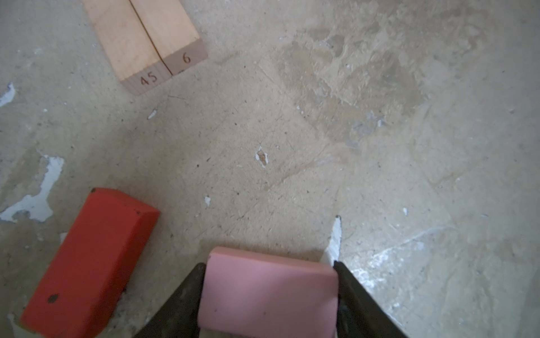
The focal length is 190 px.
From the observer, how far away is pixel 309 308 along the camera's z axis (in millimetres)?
78

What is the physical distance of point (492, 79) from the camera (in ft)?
0.39

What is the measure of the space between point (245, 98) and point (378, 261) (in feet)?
0.38

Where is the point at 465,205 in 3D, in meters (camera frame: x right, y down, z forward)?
(0.110, 0.020, 0.106)

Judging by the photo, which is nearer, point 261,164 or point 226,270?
point 226,270

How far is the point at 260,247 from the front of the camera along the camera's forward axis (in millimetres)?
102

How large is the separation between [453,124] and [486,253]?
0.228 feet

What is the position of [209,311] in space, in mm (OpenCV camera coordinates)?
(-25, 57, 79)

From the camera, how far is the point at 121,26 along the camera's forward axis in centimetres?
10.7

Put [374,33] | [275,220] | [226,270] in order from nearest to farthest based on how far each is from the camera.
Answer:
[226,270] → [275,220] → [374,33]

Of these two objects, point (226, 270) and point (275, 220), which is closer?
point (226, 270)

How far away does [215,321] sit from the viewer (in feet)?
0.26

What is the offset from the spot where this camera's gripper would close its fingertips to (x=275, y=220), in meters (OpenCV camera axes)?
(0.004, -0.023, 0.010)

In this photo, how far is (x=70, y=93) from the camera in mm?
116

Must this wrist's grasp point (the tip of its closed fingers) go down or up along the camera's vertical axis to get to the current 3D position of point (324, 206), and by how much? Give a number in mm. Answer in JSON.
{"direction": "up", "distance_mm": 30}

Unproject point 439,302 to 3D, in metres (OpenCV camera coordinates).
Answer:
(0.089, 0.065, 0.098)

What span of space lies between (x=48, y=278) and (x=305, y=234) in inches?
4.84

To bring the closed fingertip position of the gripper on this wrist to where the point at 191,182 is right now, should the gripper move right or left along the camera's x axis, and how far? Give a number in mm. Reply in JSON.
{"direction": "left", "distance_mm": 43}

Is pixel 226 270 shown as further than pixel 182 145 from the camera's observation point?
No

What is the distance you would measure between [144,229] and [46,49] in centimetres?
13.0

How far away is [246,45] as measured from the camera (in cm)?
12.2

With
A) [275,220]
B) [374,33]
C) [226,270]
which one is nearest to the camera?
[226,270]

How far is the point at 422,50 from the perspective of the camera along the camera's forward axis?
0.12 metres

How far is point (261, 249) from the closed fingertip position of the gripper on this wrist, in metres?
0.01

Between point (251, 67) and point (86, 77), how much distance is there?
0.339 feet

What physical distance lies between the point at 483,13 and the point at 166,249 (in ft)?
0.80

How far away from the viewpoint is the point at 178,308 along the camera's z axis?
0.07 meters
